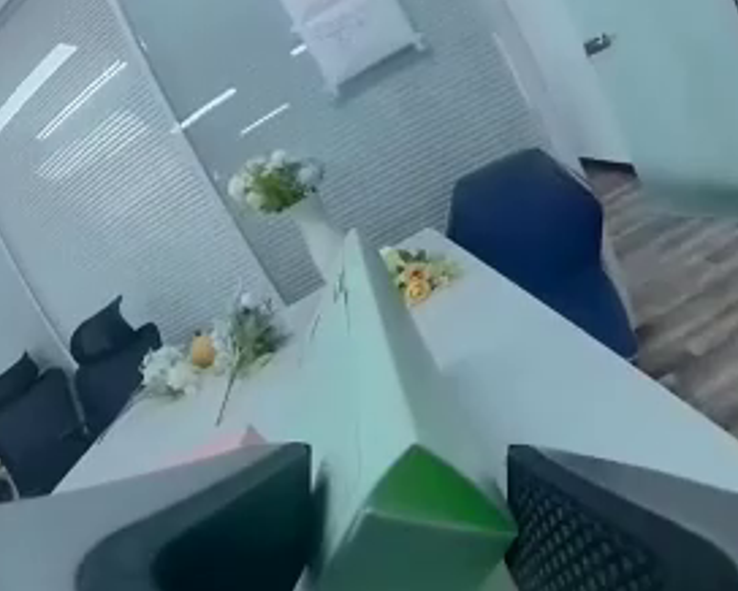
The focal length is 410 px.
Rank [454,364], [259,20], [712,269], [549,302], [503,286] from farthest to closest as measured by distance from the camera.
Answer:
[712,269]
[259,20]
[549,302]
[503,286]
[454,364]

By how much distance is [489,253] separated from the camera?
3.507ft

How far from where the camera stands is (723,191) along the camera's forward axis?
1486 millimetres

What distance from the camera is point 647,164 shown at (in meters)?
1.875

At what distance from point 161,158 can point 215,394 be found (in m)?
0.983

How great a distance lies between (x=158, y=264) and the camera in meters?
1.503

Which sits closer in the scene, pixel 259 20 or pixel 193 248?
pixel 259 20

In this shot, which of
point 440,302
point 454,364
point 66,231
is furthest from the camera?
point 66,231

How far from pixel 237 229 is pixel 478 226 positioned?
0.839m

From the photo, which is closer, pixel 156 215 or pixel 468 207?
pixel 468 207

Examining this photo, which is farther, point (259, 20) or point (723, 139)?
point (723, 139)

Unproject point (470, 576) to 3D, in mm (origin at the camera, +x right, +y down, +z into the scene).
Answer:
(22, 66, 85)

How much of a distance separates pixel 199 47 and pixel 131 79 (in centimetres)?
29.4

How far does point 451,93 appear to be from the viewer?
46.76 inches

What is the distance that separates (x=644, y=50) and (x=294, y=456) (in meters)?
2.187

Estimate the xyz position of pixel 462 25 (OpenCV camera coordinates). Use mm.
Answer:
(286, -848, 1105)

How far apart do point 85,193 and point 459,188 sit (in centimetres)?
143.0

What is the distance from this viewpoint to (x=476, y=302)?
21.50 inches

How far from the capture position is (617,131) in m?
2.145

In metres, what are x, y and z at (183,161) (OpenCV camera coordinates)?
(-0.663, -0.461, 1.345)

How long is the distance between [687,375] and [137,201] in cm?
197.8

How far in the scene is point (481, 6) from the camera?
1.074m

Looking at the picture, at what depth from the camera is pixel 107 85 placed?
127.3 centimetres
